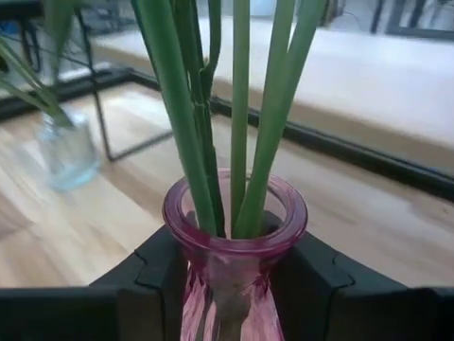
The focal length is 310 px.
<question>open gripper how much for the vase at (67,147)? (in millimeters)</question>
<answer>56</answer>
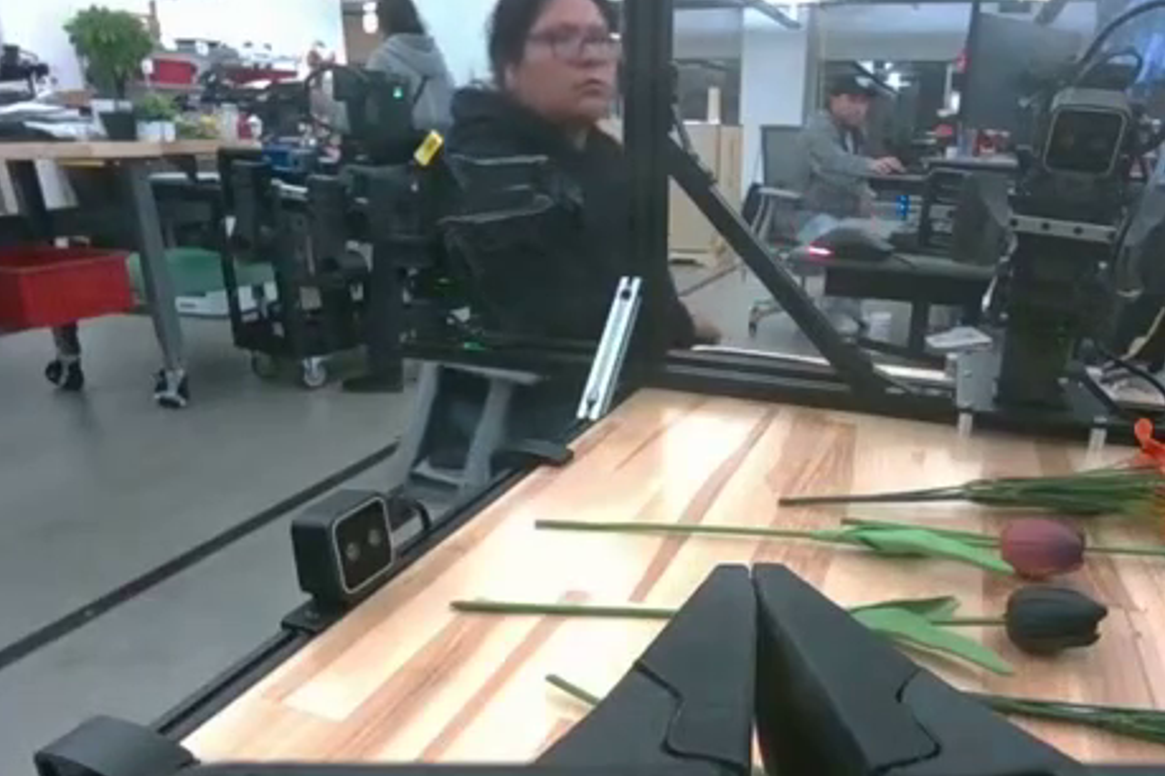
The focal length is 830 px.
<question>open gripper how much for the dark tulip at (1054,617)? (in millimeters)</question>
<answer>44</answer>
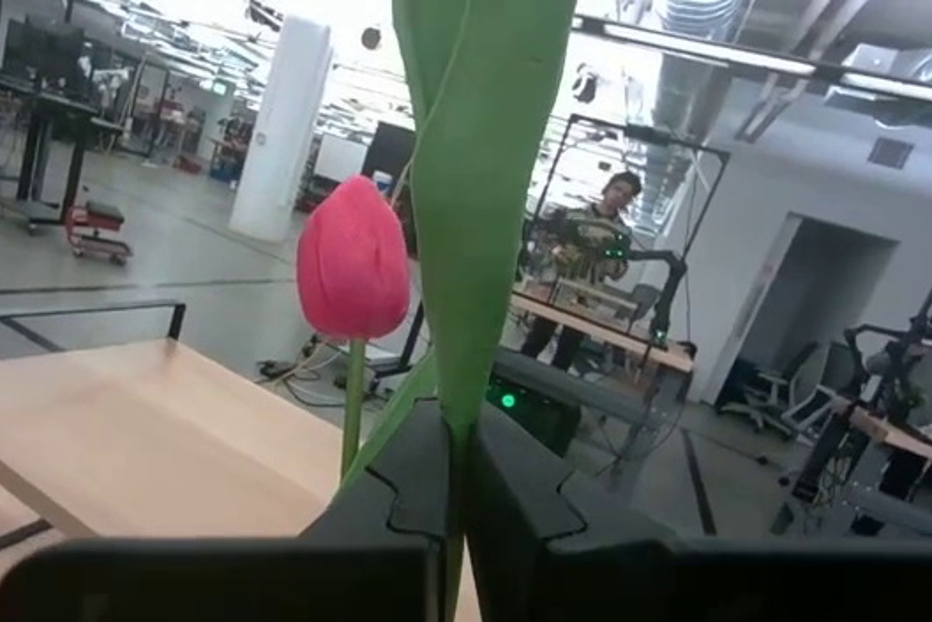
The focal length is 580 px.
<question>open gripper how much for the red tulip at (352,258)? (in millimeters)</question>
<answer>31</answer>
